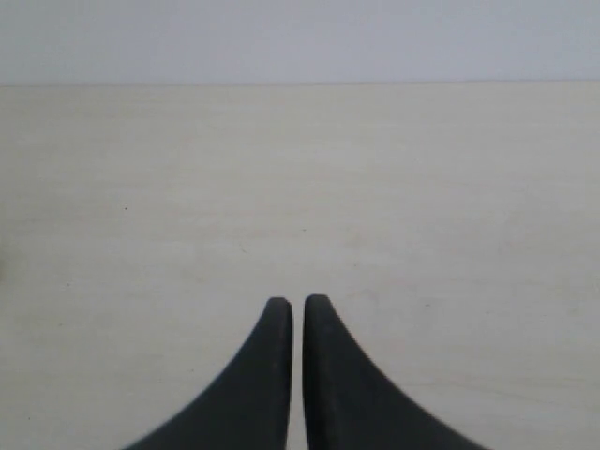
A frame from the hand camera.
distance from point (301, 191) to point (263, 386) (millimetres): 374
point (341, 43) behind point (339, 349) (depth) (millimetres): 529
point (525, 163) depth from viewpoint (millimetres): 462
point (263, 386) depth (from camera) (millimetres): 76
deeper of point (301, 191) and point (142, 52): point (142, 52)
